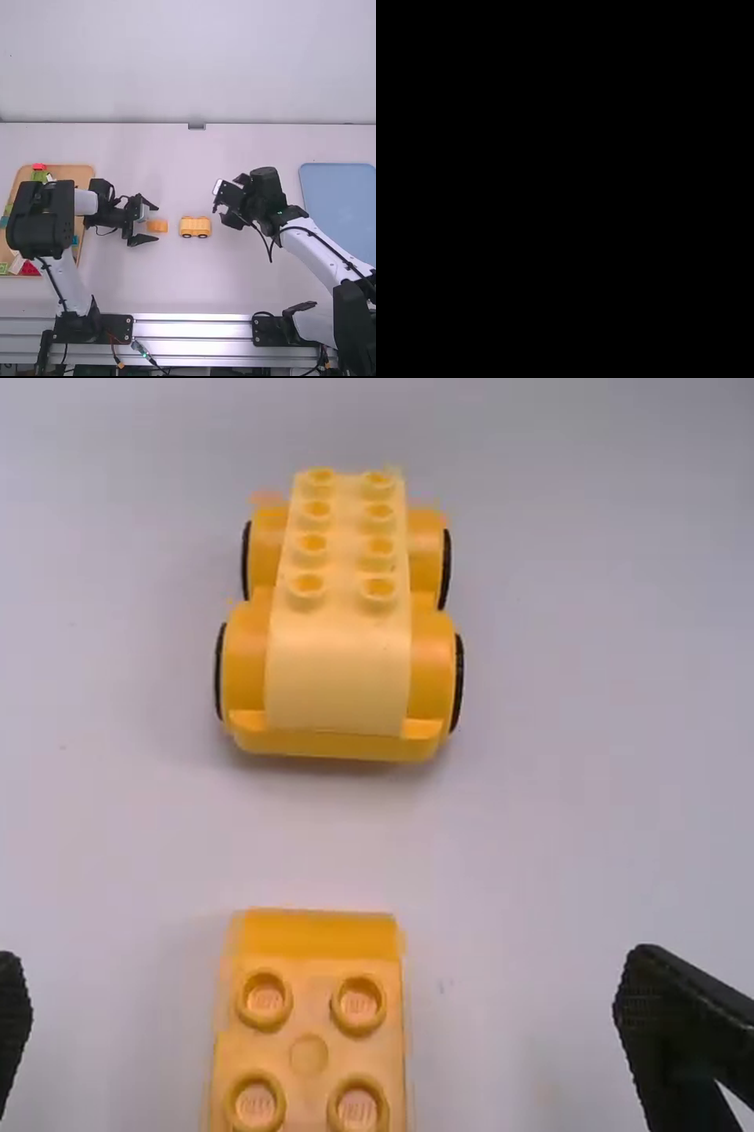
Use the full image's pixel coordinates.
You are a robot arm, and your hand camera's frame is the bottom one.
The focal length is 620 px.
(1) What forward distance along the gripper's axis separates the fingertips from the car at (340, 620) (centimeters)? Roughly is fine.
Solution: 7 cm
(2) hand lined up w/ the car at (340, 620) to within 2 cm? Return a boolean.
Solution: false
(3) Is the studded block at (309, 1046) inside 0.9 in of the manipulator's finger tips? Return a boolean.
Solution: true
